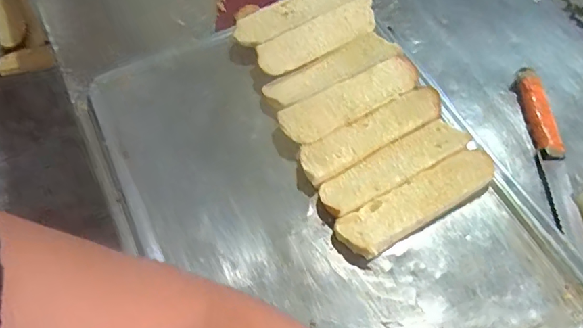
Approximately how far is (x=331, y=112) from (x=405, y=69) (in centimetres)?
9.6

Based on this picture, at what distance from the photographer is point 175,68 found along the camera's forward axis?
0.53 meters

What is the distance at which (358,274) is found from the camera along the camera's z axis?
41.5 centimetres

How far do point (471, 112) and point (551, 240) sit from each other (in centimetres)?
18.1

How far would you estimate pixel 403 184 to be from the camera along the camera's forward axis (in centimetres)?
43.7

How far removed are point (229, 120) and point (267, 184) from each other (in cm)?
8.8

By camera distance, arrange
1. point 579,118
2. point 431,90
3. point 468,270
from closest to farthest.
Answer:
point 468,270
point 431,90
point 579,118

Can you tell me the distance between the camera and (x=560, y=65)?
56.6cm

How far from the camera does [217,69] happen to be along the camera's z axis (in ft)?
1.74

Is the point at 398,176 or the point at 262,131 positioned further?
the point at 262,131

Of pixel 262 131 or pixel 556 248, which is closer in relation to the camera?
pixel 556 248

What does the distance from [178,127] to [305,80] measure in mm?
145

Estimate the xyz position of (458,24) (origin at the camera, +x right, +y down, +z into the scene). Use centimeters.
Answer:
(22.0, -18.3, 60.9)

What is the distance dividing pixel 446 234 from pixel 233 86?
27.4 cm

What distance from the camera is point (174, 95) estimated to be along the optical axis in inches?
20.29

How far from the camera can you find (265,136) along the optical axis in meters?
0.49

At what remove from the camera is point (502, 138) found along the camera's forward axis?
20.66 inches

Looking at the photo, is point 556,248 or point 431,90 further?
point 431,90

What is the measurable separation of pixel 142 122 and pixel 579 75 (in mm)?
518

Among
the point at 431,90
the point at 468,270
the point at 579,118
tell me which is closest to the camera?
the point at 468,270

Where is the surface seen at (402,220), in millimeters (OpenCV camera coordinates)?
(100, 50, 417)

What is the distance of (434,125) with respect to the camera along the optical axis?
46.7cm

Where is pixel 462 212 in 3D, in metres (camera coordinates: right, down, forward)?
(0.160, 0.045, 0.435)
